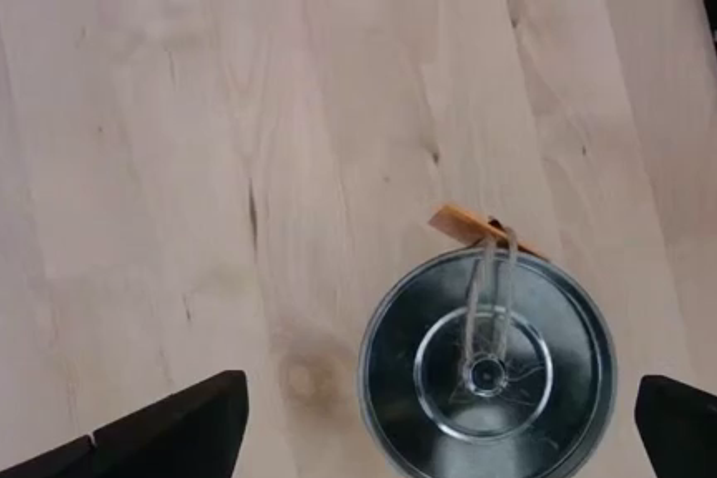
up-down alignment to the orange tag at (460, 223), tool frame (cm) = 2.1 up
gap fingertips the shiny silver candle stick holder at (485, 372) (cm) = 5.1
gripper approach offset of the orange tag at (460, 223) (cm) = 6.9
